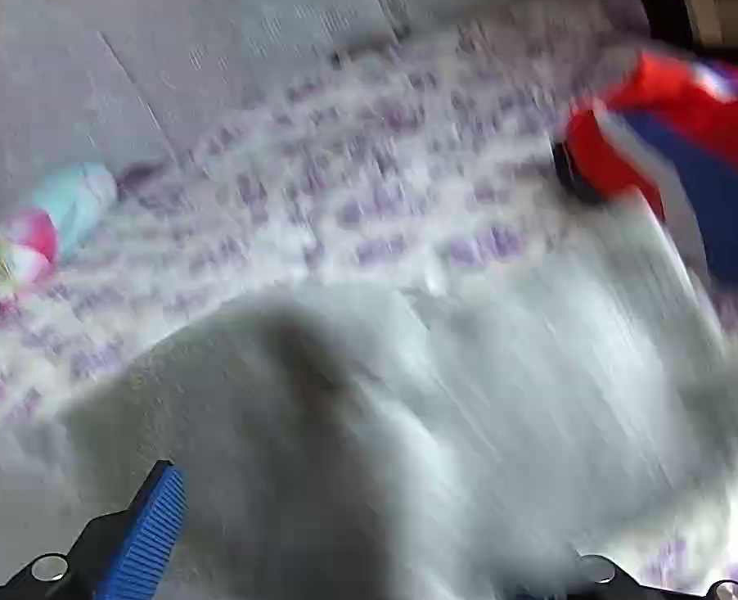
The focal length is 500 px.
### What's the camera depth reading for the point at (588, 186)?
The depth of the point at (588, 186) is 353 millimetres.

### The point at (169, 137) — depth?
The estimated depth of the point at (169, 137) from the camera is 872 millimetres.

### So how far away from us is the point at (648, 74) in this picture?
The distance between the camera and the point at (648, 74) comes out to 337 millimetres.

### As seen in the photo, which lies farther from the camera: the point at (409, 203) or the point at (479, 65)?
Of the point at (409, 203) and the point at (479, 65), the camera is farther from the point at (479, 65).

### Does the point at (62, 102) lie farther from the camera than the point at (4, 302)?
yes

